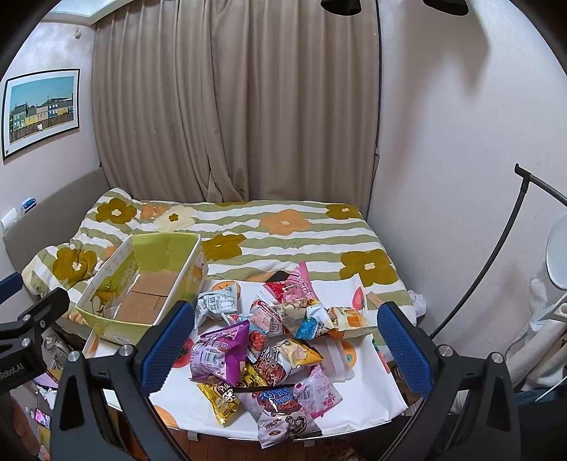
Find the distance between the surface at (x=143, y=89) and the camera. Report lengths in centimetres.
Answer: ~98 centimetres
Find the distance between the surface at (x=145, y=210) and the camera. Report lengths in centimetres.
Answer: ~128 centimetres
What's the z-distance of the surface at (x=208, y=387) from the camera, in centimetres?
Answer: ~28 centimetres
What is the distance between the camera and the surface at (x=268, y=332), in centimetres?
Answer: ~39 centimetres
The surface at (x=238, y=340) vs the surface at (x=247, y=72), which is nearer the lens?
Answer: The surface at (x=238, y=340)
